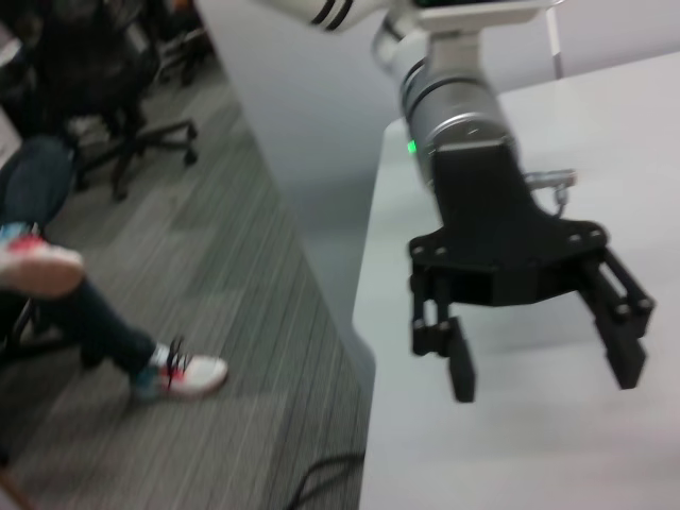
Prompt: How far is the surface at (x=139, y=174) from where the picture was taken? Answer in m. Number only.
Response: 3.17

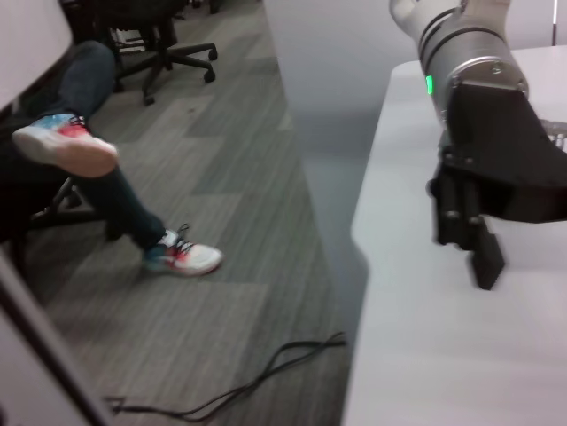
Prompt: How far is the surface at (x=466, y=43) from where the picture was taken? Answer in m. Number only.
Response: 0.39

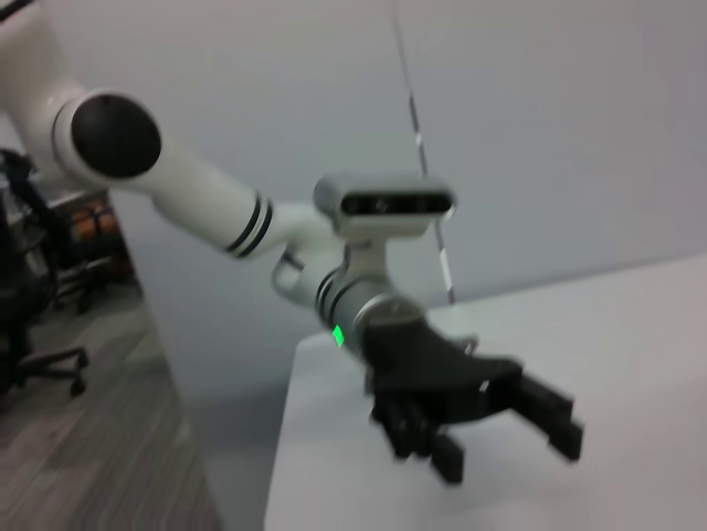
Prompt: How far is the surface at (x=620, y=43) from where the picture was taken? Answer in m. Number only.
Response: 0.78

